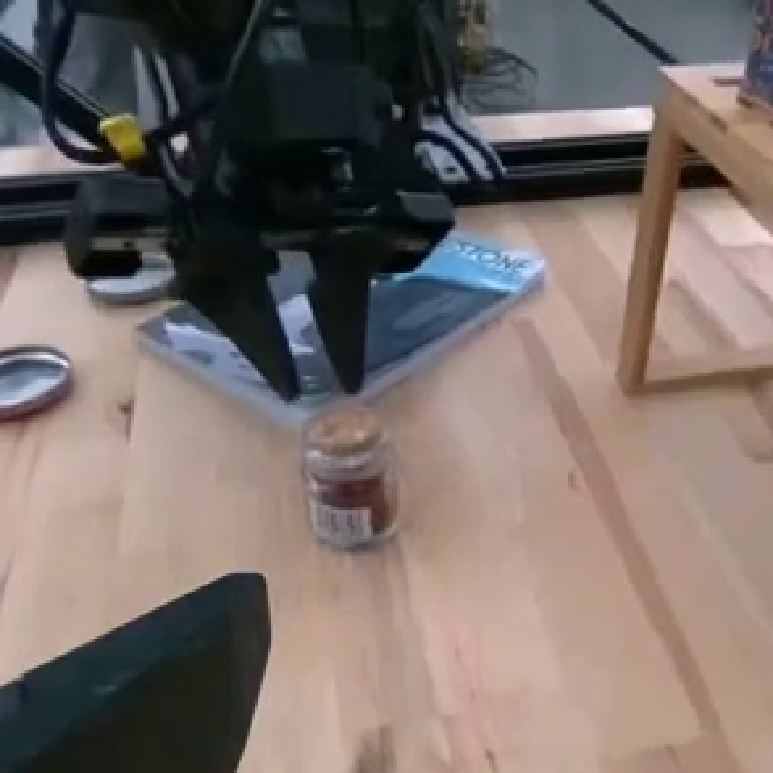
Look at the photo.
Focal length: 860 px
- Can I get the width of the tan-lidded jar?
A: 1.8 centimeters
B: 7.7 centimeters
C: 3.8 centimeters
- C
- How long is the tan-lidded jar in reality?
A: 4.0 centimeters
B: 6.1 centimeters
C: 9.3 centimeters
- B
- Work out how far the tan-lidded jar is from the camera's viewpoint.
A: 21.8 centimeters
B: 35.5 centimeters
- B
